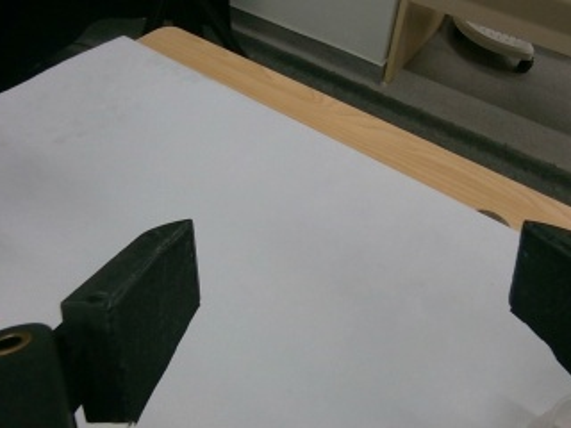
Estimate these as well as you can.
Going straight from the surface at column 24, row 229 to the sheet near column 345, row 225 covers 28.8 cm.
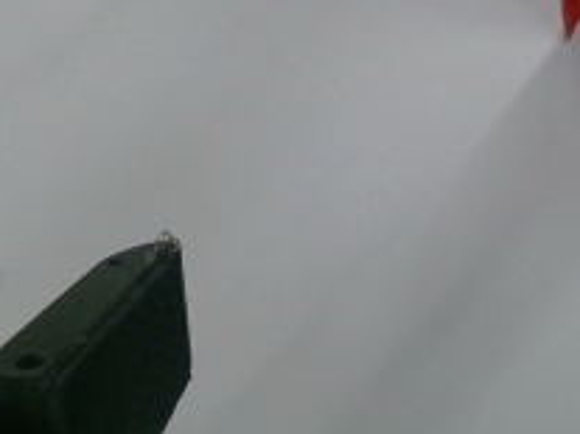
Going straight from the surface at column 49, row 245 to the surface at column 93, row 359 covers 16.8 cm.
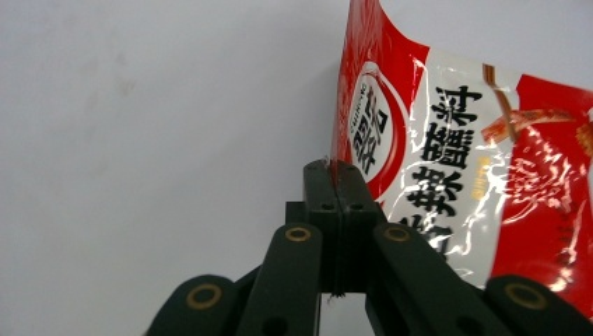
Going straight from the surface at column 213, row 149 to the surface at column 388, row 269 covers 14.1 cm.
